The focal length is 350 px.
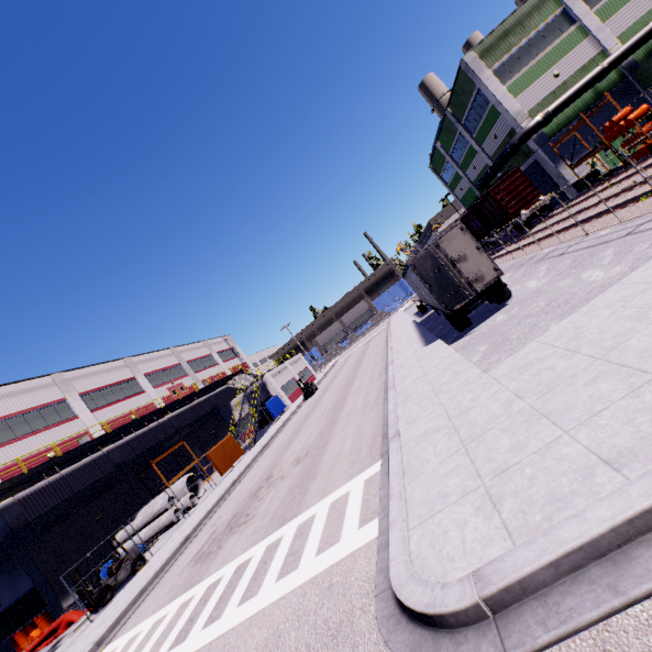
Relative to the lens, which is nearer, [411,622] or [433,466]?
[411,622]

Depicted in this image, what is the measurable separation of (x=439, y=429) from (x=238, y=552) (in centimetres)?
704

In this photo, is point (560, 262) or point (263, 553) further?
point (560, 262)

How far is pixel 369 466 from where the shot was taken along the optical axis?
890cm

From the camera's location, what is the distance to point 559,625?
290cm

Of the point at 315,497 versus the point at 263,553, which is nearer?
the point at 263,553

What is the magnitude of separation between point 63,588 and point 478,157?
1990 inches

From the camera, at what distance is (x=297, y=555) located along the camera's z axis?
7331 millimetres

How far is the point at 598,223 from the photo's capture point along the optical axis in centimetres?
1410

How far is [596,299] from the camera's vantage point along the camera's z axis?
7.65 metres

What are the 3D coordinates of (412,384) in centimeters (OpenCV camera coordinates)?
(295, 198, 1196)

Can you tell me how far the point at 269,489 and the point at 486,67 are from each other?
35.6 meters

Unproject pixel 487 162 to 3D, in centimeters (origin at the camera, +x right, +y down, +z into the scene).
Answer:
(1734, -1754, 3789)

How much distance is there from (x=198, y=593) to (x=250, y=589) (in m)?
3.02

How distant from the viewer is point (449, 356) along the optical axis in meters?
11.9

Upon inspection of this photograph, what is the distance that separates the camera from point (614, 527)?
3095 millimetres

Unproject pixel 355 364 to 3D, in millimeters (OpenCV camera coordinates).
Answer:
(2941, 3820, 34755)

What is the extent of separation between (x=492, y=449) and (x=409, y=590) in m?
2.39

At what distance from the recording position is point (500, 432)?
5.62 meters

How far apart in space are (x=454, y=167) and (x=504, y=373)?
46.0m

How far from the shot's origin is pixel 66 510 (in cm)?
2190

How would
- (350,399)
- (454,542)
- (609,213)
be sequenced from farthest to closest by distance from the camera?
(350,399)
(609,213)
(454,542)

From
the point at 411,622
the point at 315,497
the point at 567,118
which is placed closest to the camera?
the point at 411,622
